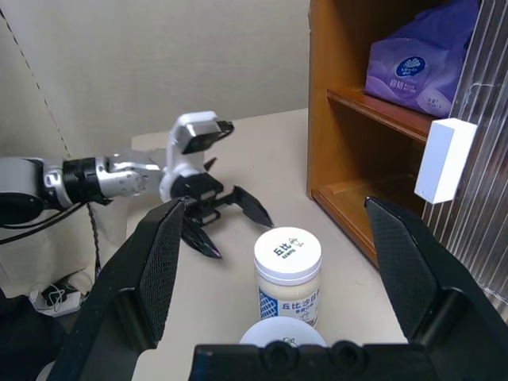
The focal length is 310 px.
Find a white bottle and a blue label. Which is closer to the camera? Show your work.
White bottle: pixel (286, 252), depth ≈ 23.8 cm
Blue label: pixel (411, 65), depth ≈ 27.1 cm
Depths: 23.8 < 27.1
Answer: white bottle
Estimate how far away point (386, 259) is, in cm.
9.3
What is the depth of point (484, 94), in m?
0.181
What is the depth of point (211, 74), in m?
0.890
